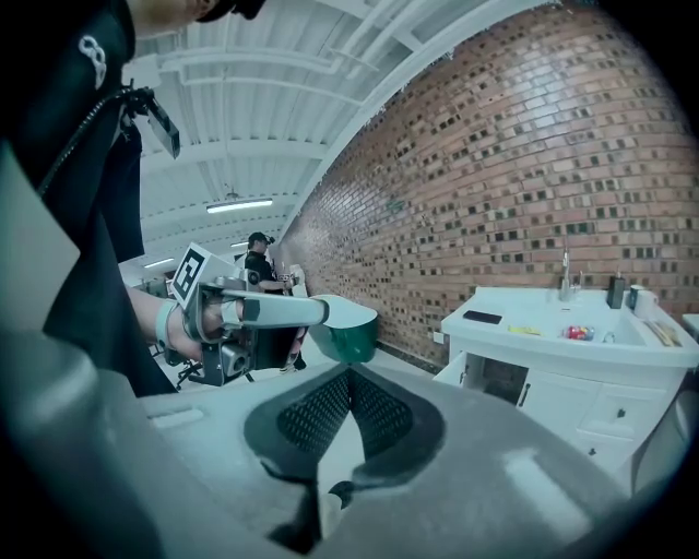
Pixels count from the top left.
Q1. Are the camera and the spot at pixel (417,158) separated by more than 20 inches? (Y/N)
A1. Y

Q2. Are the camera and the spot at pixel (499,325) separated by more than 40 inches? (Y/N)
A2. N

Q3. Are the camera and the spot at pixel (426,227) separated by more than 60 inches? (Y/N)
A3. N

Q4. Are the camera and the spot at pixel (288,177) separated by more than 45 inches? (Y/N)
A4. Y

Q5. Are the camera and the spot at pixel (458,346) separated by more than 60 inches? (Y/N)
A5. N

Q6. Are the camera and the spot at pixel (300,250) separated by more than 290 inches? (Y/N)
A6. N

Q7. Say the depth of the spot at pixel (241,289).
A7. 6.9 inches or so.

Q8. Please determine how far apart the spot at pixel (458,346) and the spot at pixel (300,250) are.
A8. ~152.5 inches

